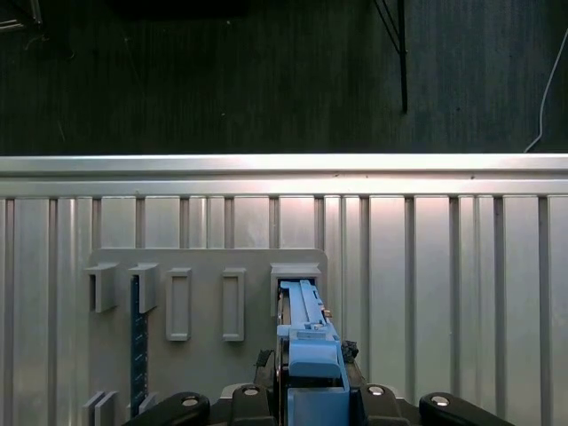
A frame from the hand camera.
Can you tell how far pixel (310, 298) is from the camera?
about 21.3 cm
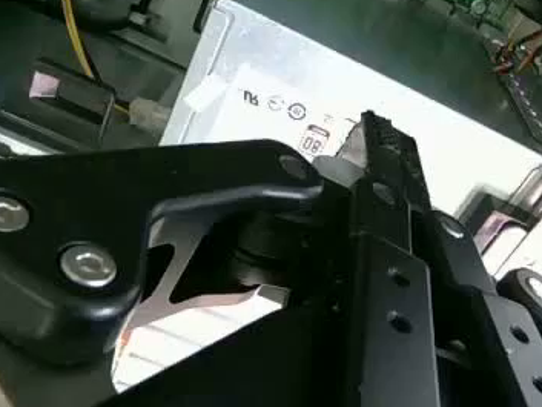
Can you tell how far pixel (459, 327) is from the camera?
about 9.6 cm
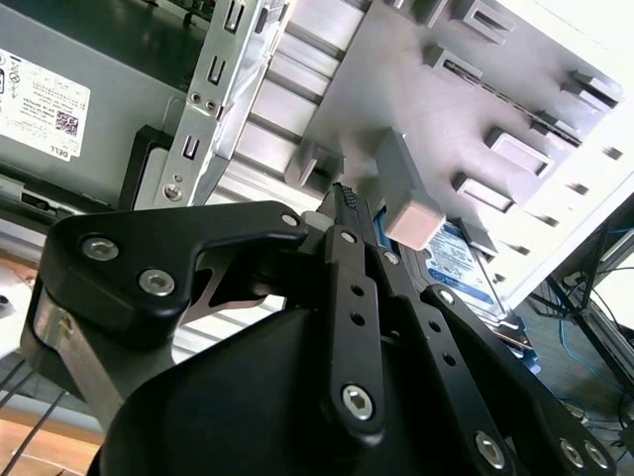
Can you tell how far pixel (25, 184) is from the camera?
about 20.0 cm
